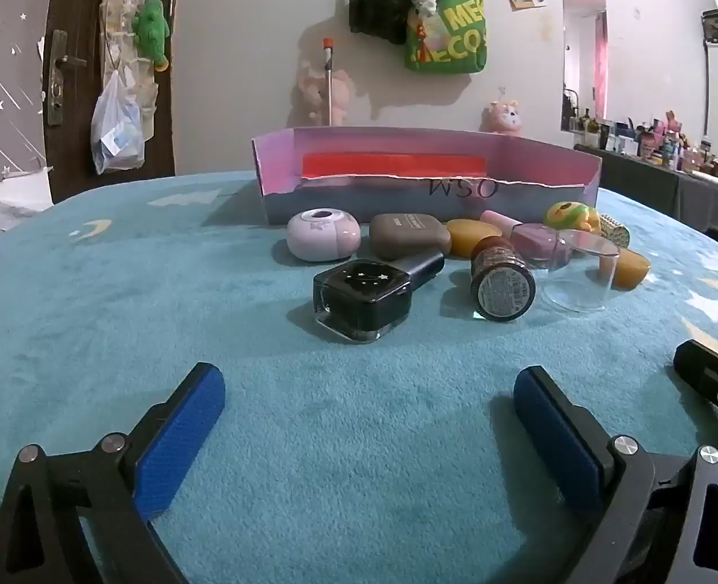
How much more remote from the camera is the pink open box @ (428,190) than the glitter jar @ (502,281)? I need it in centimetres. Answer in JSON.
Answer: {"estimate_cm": 10.8}
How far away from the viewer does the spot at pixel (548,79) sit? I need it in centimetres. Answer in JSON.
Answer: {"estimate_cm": 120.3}
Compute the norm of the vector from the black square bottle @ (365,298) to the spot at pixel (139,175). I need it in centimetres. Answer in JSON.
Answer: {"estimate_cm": 127.3}
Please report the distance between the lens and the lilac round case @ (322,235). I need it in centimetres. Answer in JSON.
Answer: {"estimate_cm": 19.8}
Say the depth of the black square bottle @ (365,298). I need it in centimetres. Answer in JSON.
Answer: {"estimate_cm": 13.4}
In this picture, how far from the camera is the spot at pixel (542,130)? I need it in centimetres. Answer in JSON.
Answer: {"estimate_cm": 132.3}
